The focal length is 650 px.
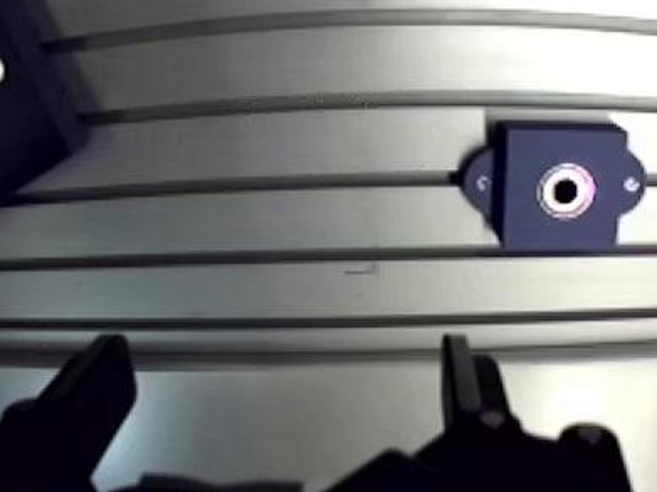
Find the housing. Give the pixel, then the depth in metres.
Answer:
[562,188], 0.367 metres

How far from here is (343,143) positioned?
15.21 inches

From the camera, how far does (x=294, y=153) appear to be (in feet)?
1.284

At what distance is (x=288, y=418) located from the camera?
0.460 meters

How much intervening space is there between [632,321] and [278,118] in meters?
0.282

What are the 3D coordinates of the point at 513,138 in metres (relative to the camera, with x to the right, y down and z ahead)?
(0.104, -0.062, 0.353)

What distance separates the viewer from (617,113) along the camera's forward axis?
364 millimetres

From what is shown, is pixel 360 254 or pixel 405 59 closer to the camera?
pixel 405 59

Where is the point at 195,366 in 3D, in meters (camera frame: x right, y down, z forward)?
(-0.095, 0.085, 0.447)

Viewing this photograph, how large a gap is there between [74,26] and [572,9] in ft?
0.994

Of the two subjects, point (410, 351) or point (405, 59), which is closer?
point (405, 59)

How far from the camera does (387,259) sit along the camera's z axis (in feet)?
1.370

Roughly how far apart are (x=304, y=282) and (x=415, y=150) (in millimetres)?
114

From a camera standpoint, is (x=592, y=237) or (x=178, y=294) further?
(x=178, y=294)

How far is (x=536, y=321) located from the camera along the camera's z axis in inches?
16.82

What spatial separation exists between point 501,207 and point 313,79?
0.134 meters

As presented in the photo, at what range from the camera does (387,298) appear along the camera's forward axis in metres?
0.426

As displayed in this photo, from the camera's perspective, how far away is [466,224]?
1.315ft
